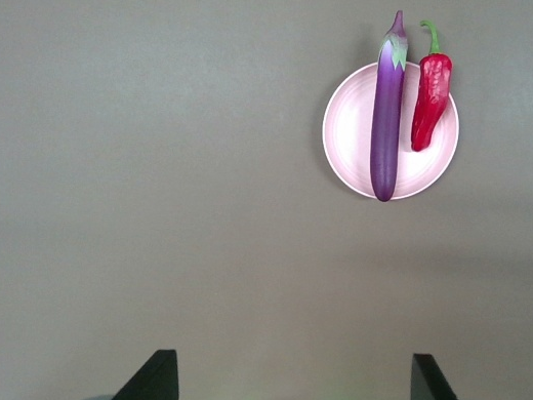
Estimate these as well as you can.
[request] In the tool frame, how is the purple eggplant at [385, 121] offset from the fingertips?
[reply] Right: 10.0 cm, up: 17.1 cm, forward: 39.8 cm
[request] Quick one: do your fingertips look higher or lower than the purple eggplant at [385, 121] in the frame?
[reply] Lower
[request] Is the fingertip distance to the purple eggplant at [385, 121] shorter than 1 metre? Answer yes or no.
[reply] Yes
